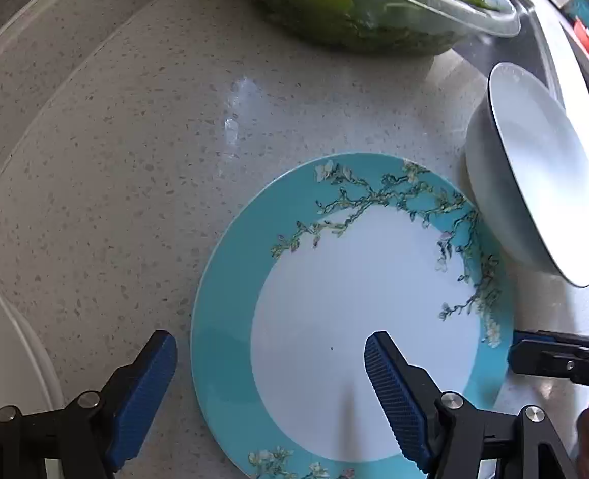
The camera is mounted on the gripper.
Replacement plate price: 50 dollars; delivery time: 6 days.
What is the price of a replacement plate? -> A replacement plate costs 50 dollars.
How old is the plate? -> Can't tell from the photo
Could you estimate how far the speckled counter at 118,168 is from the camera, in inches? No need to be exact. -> 6
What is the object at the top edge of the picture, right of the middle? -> A clear glass container
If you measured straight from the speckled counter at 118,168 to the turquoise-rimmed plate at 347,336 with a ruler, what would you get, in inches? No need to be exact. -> 6
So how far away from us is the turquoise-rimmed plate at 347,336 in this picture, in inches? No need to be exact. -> 7
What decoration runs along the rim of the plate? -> The rim has a pattern of leafy branches with small flowers.
